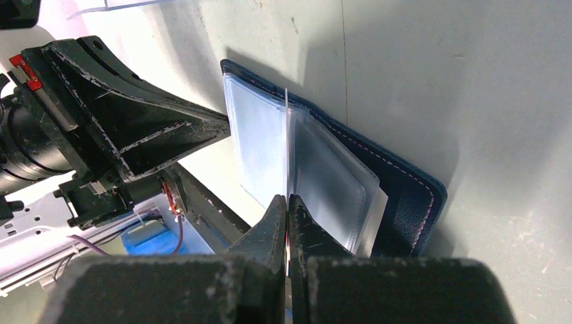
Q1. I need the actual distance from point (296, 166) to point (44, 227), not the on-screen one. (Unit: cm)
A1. 43.2 cm

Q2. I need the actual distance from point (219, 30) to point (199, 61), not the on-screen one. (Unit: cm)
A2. 5.1 cm

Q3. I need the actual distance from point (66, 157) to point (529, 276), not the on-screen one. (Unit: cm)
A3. 25.2 cm

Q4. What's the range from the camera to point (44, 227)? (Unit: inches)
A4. 16.5 in

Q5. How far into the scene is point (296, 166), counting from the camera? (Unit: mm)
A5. 163 mm

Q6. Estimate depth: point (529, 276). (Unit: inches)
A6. 3.8 in

